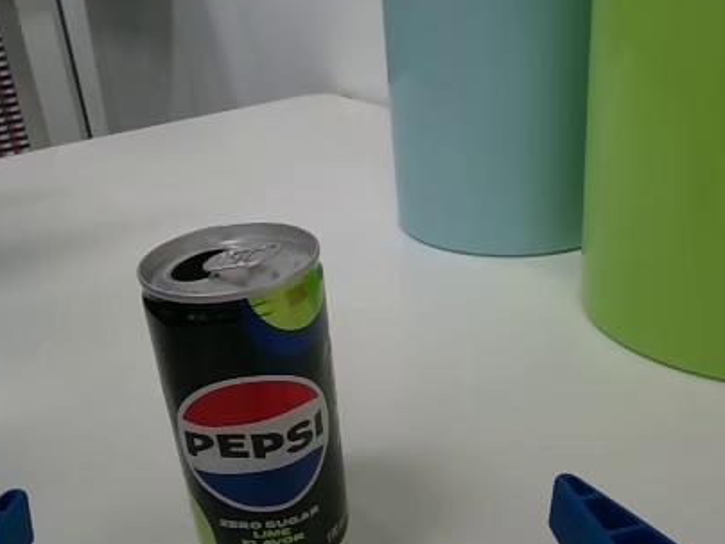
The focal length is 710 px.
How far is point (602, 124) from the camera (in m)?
0.304
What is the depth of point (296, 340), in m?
0.188
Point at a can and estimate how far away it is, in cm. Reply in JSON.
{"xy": [241, 343], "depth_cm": 18.3}
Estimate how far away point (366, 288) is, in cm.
40.7
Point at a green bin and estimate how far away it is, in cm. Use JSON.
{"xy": [654, 176], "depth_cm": 28.0}
